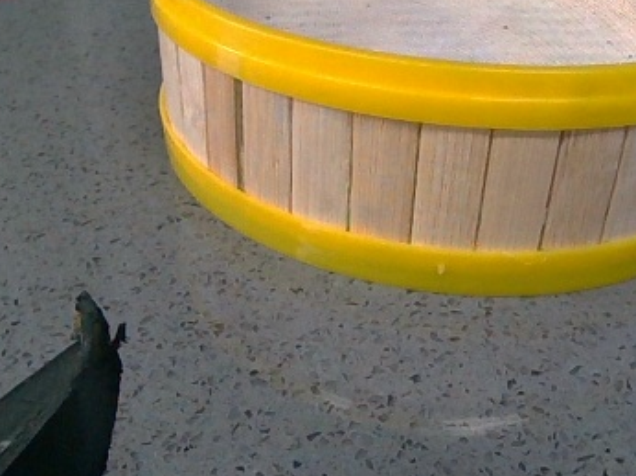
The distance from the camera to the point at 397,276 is 201 mm.
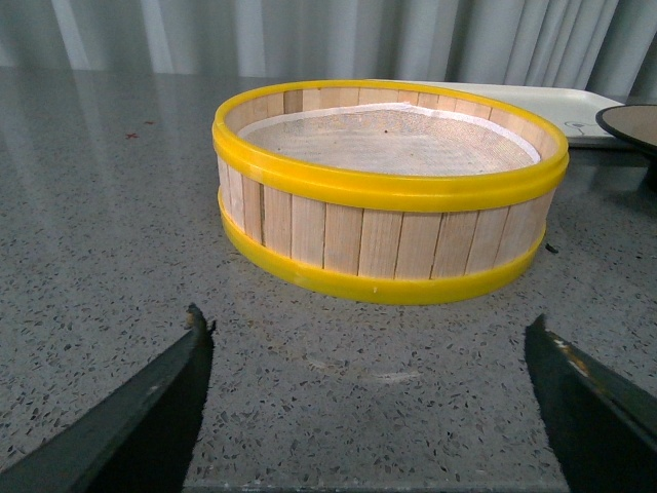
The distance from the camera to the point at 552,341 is 90 mm.
